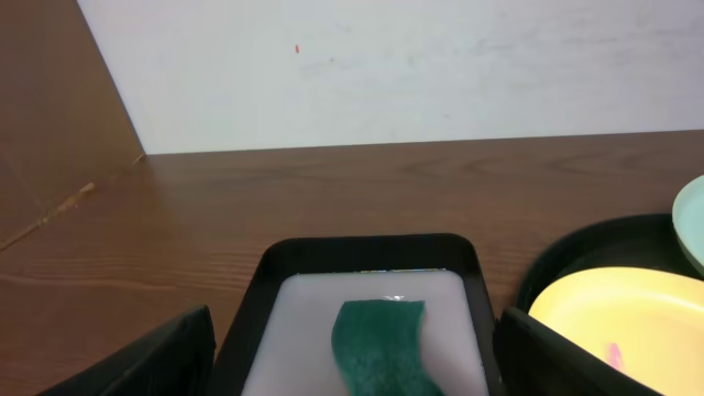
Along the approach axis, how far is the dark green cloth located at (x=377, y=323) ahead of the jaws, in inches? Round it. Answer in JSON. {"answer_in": 5}
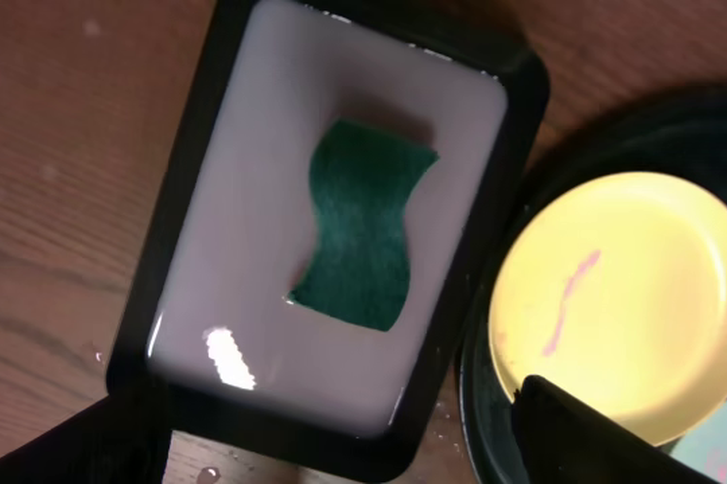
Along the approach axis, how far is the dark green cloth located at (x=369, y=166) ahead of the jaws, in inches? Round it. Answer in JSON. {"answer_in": 7}
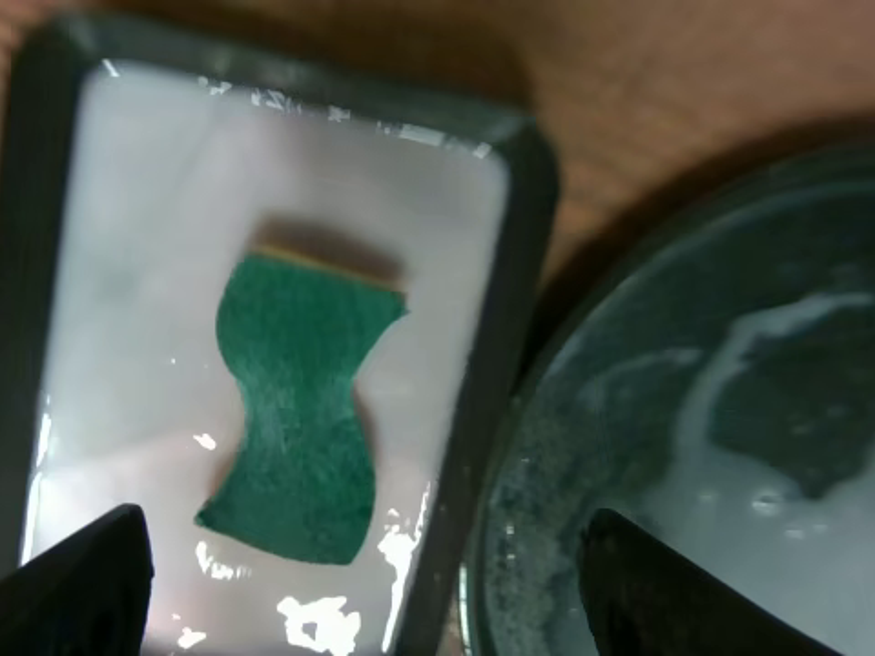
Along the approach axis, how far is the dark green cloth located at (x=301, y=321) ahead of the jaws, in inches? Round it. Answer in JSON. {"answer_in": 5}
